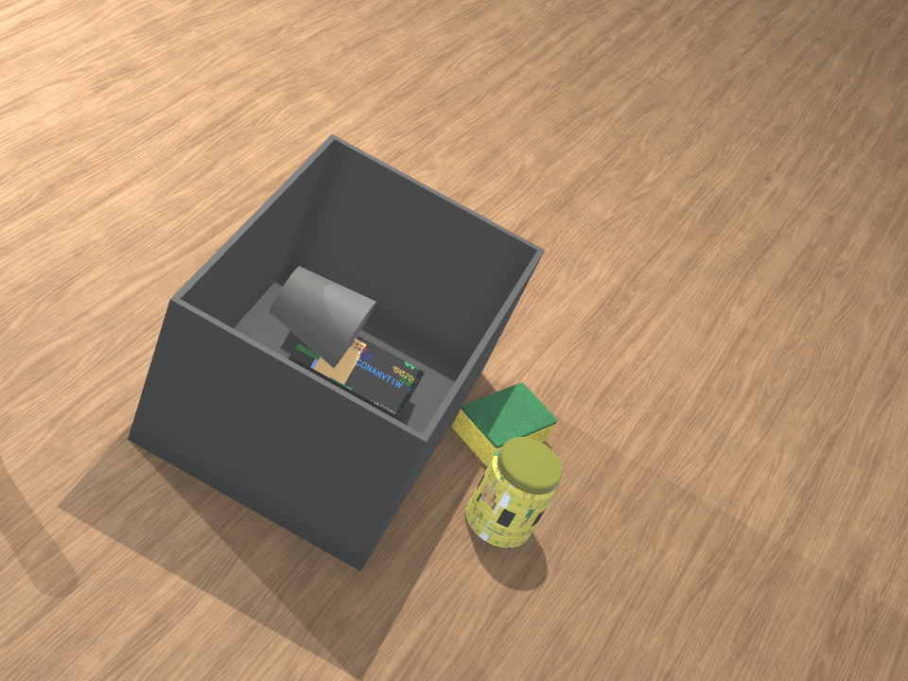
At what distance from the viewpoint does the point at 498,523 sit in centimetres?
166.0

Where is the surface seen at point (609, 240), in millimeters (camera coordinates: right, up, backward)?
(240, 154, -2229)

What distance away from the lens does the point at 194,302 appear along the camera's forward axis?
1.541 metres

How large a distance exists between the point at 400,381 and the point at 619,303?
53.3 cm

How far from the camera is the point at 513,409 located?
71.32 inches

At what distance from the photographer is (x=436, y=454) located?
5.793ft

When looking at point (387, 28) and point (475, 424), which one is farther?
point (387, 28)

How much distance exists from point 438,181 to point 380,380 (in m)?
0.566

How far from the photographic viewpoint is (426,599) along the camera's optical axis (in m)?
1.599

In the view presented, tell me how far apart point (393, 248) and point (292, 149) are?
1.171ft

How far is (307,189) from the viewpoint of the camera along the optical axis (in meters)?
1.781

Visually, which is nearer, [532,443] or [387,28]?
[532,443]

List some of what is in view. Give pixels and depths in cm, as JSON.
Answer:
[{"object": "box", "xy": [364, 371], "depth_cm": 170.1}, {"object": "jar", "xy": [514, 492], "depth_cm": 162.8}]

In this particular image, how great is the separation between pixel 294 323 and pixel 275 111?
24.80 inches

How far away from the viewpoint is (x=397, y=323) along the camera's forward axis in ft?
6.230

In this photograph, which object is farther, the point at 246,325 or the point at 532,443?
the point at 246,325

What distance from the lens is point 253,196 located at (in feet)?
6.562

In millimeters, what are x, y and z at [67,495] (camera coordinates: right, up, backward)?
(-410, -164, -1530)
